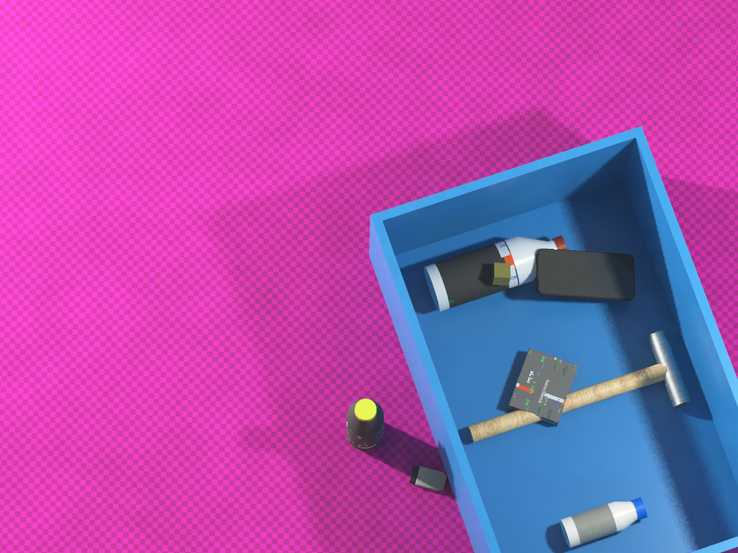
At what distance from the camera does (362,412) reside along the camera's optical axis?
4.49 metres

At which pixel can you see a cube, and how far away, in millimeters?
[501, 273], 4611 millimeters

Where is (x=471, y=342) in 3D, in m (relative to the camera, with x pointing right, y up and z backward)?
(0.148, -0.096, -4.681)

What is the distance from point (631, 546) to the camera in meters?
4.61

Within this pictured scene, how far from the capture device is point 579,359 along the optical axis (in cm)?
467.7

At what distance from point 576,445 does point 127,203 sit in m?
0.74

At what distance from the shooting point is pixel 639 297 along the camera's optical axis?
4.70 metres

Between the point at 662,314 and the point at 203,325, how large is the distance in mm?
663

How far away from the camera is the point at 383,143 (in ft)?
15.61

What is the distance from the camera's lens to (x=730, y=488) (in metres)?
4.63

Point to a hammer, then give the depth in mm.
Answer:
(603, 391), 4639 mm

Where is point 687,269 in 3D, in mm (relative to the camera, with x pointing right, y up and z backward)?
(440, 9, -4487)

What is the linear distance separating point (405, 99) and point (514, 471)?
1.893ft

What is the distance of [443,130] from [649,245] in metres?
0.35

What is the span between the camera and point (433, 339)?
15.361 ft

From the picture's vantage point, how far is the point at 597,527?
4575 mm
